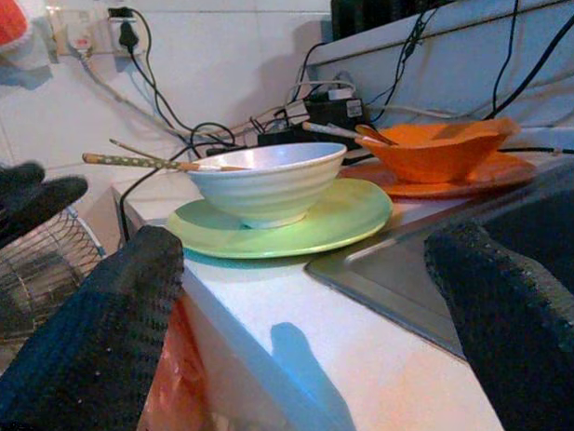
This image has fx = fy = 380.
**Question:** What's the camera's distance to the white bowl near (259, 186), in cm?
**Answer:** 31.0

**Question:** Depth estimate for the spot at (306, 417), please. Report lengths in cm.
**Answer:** 17.1

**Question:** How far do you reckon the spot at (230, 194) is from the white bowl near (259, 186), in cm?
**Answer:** 2.8

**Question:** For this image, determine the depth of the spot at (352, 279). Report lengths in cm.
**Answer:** 24.9

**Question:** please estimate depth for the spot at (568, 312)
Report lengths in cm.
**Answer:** 6.1

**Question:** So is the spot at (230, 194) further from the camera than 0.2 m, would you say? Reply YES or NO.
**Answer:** YES

